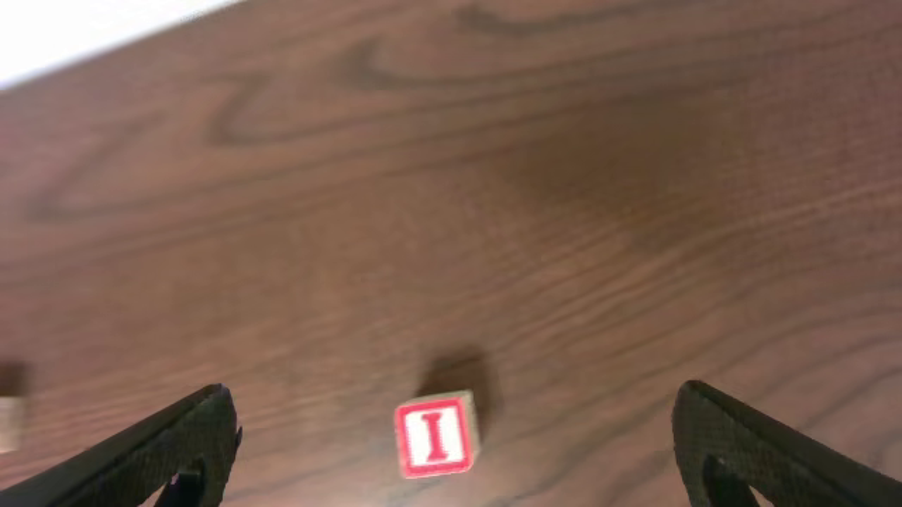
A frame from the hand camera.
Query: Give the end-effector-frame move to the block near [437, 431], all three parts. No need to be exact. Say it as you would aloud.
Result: Left: four millimetres; down: eighty millimetres; forward: seventy-four millimetres.
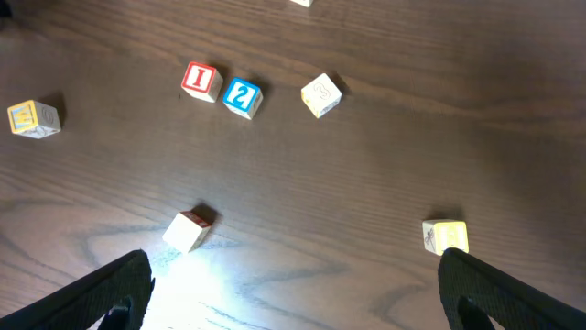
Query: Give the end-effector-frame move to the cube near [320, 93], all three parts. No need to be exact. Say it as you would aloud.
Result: Right: thirty millimetres; up: eleven millimetres; forward: two hundred thirty-three millimetres.
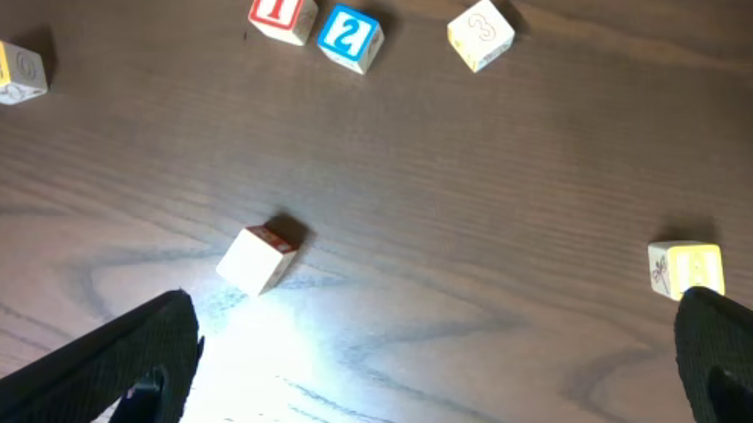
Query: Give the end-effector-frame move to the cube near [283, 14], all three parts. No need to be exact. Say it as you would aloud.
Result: Left: ninety-three millimetres; up: eighteen millimetres; forward: two hundred forty-three millimetres.
